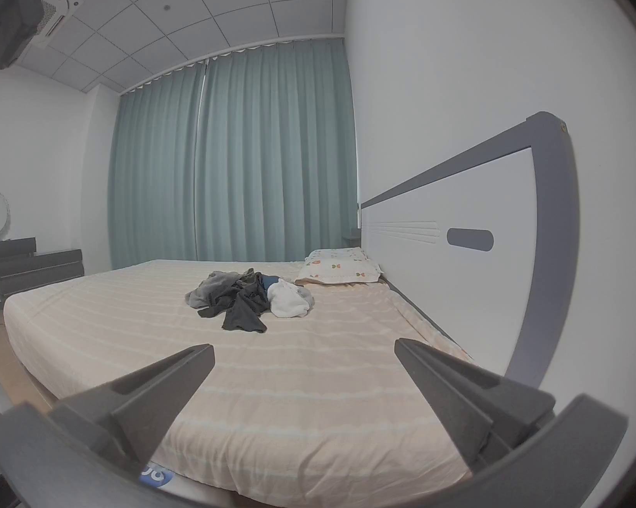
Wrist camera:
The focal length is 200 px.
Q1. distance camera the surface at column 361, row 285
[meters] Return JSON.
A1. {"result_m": 0.956}

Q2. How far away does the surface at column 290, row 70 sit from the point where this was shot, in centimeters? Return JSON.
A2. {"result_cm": 165.7}

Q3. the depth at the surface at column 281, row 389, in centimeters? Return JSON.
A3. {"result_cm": 33.0}

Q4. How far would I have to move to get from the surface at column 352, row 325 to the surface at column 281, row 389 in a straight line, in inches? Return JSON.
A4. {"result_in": 12.1}

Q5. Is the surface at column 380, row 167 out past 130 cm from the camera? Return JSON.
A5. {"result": false}

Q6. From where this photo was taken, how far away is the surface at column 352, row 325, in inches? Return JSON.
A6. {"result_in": 23.0}

